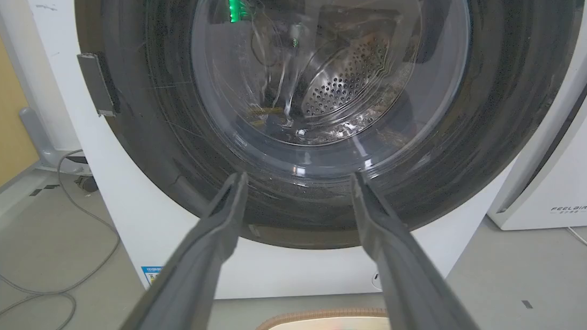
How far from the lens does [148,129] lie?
0.956 ft

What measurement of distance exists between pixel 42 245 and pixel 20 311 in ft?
0.625

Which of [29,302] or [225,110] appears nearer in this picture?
[225,110]

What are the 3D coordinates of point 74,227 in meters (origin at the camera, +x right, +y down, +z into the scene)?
(-0.604, 0.172, 0.719)

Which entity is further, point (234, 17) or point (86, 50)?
point (234, 17)

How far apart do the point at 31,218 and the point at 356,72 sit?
967mm

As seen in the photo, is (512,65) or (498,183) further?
(498,183)

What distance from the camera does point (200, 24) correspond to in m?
0.281

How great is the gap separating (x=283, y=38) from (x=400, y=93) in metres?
0.175

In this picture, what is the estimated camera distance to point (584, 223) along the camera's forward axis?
72.5 centimetres

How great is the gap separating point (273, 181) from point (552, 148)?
69.6 cm

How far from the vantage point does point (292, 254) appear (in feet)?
1.504

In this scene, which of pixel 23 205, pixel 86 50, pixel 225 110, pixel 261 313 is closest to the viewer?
pixel 86 50

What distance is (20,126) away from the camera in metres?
0.762

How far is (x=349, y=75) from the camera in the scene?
1.152 ft

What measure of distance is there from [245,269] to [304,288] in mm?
131

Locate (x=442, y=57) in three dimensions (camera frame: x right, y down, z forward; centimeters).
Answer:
(18.1, -13.2, 30.8)

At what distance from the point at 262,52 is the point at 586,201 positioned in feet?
3.133

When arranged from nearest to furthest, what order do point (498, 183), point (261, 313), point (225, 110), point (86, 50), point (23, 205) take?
point (86, 50), point (225, 110), point (498, 183), point (261, 313), point (23, 205)

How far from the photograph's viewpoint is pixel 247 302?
546mm

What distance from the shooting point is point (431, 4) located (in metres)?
0.280

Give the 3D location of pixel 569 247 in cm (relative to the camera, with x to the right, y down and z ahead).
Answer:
(79.9, 24.1, 68.6)

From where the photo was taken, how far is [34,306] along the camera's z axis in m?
0.533
